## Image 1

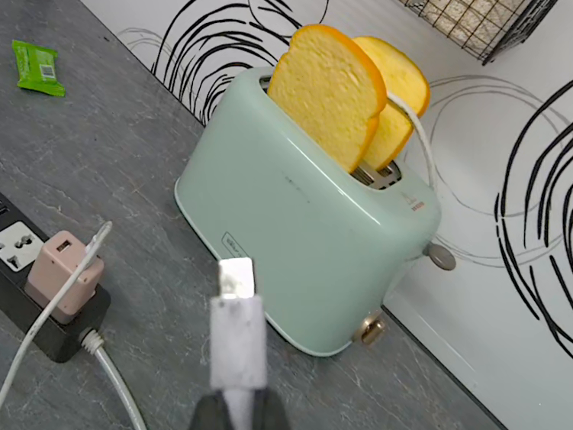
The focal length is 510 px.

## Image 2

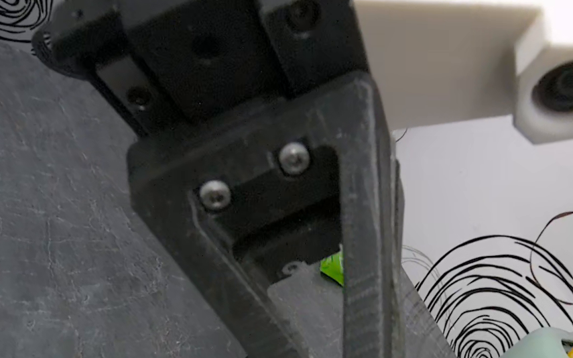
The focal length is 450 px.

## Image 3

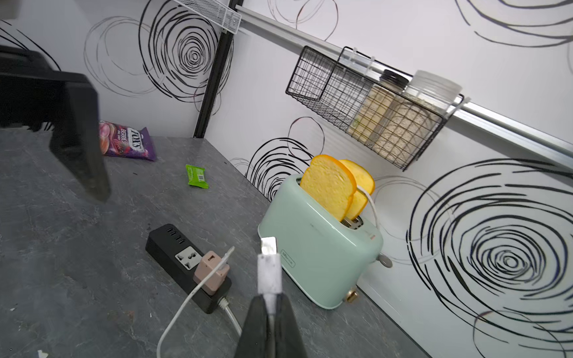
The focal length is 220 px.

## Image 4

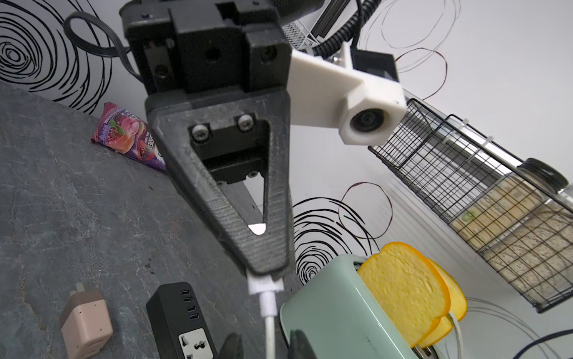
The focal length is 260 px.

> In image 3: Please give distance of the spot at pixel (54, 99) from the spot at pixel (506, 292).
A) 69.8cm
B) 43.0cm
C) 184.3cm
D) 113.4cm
A) 69.8cm
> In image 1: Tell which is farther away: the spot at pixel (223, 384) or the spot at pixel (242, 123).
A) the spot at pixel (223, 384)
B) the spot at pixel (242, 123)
B) the spot at pixel (242, 123)
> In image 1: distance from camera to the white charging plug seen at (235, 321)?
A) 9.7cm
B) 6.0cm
A) 9.7cm
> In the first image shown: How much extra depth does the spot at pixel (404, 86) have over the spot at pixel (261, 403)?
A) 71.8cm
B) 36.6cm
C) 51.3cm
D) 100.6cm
B) 36.6cm
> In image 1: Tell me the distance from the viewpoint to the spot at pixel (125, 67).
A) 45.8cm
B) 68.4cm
B) 68.4cm
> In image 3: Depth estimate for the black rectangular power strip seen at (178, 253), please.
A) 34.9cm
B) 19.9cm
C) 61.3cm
A) 34.9cm
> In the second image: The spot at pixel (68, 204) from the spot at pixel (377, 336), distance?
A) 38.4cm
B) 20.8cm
A) 38.4cm
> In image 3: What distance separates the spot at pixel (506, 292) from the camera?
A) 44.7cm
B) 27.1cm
A) 44.7cm
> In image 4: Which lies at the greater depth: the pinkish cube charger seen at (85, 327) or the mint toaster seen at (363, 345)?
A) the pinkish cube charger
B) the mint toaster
B) the mint toaster
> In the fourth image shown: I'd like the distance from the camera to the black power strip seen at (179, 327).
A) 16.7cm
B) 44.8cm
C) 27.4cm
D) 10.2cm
C) 27.4cm
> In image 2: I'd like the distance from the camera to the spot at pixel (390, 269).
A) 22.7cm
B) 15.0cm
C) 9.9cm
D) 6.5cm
C) 9.9cm
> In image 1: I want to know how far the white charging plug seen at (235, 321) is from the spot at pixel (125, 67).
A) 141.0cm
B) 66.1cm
B) 66.1cm
